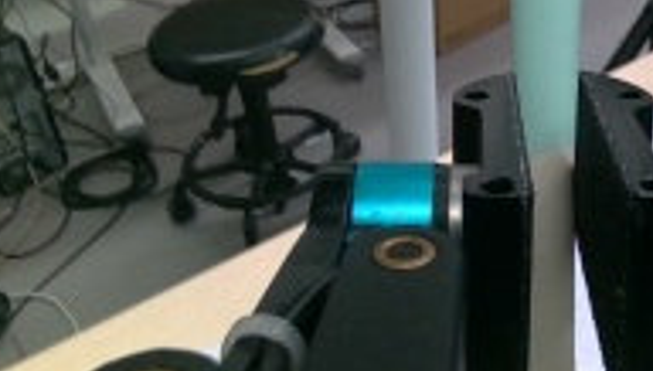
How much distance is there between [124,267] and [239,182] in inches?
11.14

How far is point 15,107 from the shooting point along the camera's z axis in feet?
5.581

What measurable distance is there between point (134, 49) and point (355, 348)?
7.668ft

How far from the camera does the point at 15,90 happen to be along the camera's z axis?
5.535ft

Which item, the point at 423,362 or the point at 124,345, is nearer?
the point at 423,362

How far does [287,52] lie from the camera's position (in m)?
1.298

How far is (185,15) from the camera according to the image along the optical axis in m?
1.421

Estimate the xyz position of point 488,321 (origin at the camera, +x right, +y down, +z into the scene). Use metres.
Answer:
(0.018, 0.015, 0.081)

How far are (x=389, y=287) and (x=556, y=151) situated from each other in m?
0.040

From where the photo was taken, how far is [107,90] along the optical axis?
6.462 feet

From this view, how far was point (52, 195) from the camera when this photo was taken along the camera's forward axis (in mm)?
1789

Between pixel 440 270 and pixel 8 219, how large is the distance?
178.5 cm

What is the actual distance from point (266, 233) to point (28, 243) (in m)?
0.487

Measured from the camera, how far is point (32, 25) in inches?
96.43

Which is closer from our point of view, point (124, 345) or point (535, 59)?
point (535, 59)

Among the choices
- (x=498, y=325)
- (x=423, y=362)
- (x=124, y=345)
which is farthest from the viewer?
(x=124, y=345)

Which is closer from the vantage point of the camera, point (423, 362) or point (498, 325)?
point (423, 362)

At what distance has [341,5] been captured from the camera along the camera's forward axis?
7.900 feet

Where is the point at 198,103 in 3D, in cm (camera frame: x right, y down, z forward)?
(-32.0, -21.7, 202.0)

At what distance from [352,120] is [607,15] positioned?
0.948 metres

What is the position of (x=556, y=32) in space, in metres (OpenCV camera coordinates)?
(0.032, -0.022, 0.100)

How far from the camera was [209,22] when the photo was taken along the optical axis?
4.571ft

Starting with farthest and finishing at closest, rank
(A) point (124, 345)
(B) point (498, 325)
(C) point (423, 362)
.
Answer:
(A) point (124, 345) → (B) point (498, 325) → (C) point (423, 362)
